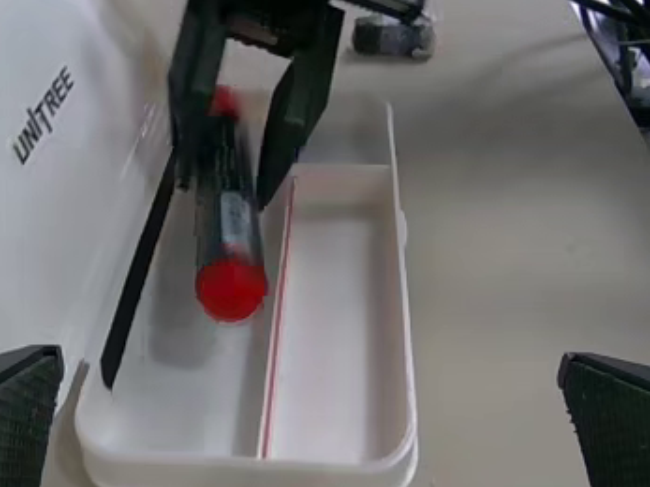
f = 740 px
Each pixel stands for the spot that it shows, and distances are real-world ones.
As the crow flies, the spot at <190, 165> to the spot at <373, 278> is 7.0 centimetres.
Comparing how far the spot at <190, 165> and the spot at <626, 461> are from the camera, the farther is the spot at <190, 165>.
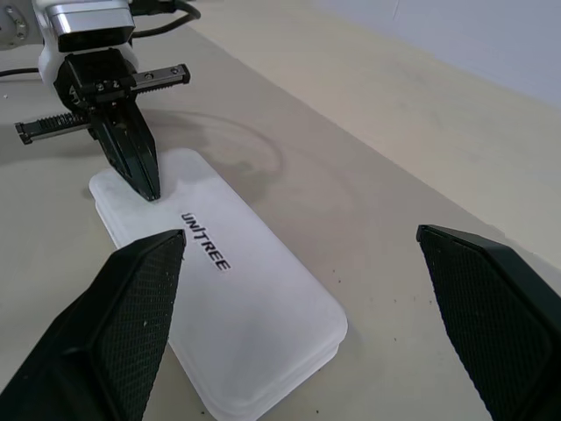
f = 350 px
As the crow flies, the spot at <172, 246> to the spot at <238, 280> is 12.6 centimetres.
Comparing how far the spot at <488, 179> and the spot at <172, 246> are from the camera, the farther is the spot at <488, 179>.
